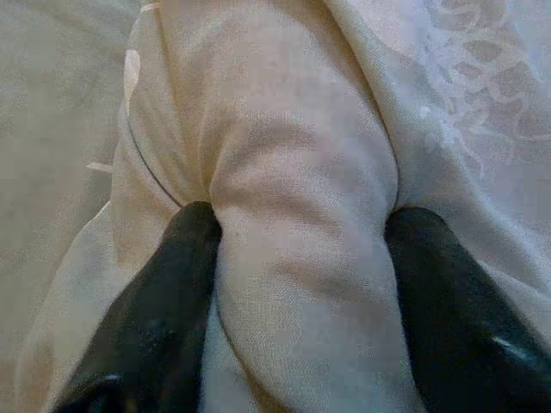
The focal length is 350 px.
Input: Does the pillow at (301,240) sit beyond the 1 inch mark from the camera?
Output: Yes.
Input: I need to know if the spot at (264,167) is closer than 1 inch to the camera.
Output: No.
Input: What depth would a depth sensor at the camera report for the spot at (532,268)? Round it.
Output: 4 inches.
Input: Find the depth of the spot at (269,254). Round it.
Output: 3 inches.
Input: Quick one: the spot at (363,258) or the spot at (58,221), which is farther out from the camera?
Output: The spot at (58,221).
